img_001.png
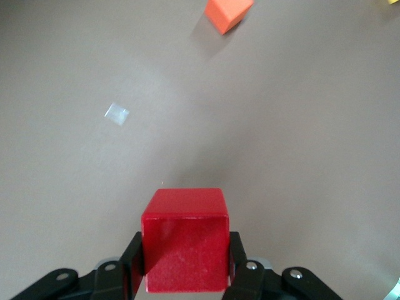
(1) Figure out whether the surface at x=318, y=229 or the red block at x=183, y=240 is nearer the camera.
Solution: red block at x=183, y=240
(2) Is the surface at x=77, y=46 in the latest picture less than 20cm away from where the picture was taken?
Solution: No.
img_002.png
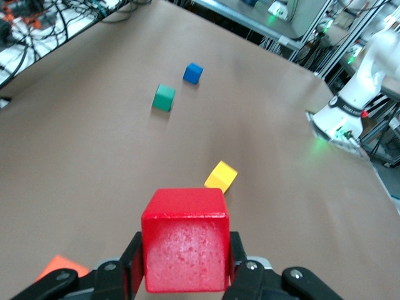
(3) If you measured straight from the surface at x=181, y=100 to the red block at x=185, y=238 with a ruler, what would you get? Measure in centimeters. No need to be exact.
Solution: 67
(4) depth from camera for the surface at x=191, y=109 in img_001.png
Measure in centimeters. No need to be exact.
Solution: 40
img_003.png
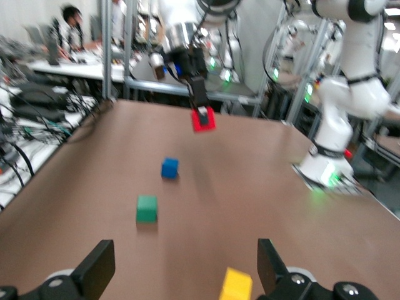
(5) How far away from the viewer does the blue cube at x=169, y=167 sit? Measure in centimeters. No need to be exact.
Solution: 81
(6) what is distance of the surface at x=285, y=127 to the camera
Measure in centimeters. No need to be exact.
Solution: 159
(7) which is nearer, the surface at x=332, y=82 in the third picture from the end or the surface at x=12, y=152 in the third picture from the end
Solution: surface at x=12, y=152 in the third picture from the end
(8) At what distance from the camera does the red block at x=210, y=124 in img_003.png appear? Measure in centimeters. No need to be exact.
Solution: 65
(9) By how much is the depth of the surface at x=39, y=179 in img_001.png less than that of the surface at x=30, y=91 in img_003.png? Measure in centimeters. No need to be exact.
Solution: 76
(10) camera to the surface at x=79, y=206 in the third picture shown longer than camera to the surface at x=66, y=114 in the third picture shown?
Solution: No.
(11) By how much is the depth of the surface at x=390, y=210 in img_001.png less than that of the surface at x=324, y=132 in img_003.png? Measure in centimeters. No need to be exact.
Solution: 44
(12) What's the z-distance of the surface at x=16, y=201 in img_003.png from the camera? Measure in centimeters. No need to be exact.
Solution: 61
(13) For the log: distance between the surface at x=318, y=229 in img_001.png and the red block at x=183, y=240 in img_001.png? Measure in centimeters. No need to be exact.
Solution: 41
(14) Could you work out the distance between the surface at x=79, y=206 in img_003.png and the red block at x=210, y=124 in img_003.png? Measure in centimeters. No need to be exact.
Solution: 41
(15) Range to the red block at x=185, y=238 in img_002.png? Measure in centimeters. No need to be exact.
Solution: 13
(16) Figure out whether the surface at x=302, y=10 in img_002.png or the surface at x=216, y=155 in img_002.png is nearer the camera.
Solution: surface at x=216, y=155 in img_002.png
